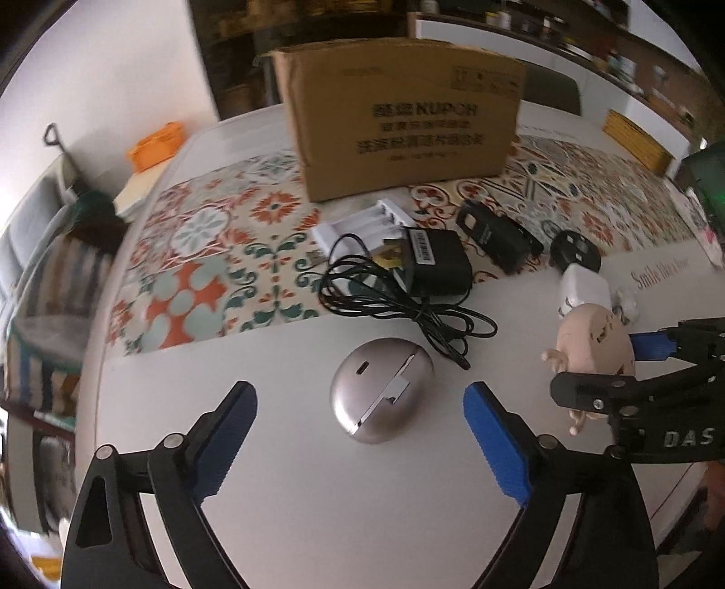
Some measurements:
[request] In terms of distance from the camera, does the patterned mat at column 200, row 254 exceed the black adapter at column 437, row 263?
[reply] yes
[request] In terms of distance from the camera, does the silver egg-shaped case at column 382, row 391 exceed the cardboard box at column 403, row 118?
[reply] no
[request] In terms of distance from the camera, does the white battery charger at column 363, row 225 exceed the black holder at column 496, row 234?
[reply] yes
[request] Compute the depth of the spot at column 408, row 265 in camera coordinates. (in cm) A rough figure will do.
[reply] Approximately 18 cm.
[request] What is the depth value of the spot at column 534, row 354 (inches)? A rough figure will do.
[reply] The camera is 7 in from the spot at column 534, row 354.
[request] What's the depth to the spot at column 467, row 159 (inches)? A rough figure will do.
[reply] Its depth is about 10 in.
